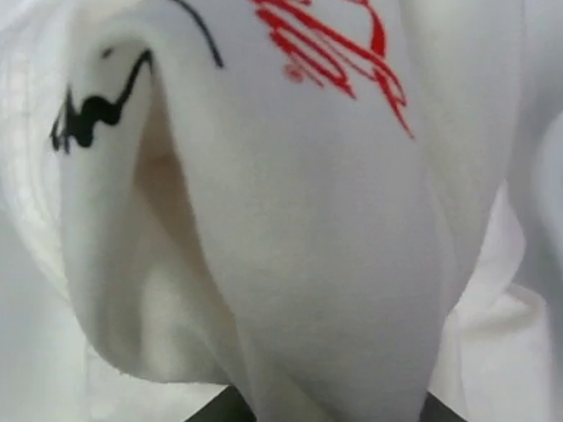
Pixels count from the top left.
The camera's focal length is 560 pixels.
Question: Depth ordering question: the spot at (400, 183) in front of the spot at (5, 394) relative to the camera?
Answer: yes

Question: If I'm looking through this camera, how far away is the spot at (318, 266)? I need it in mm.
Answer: Somewhere near 67mm.

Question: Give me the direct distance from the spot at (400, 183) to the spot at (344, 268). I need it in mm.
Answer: I get 14mm.

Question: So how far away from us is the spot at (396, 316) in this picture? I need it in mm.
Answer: The spot at (396, 316) sits about 68mm away.

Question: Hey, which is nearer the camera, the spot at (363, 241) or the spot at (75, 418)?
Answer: The spot at (363, 241), I think.

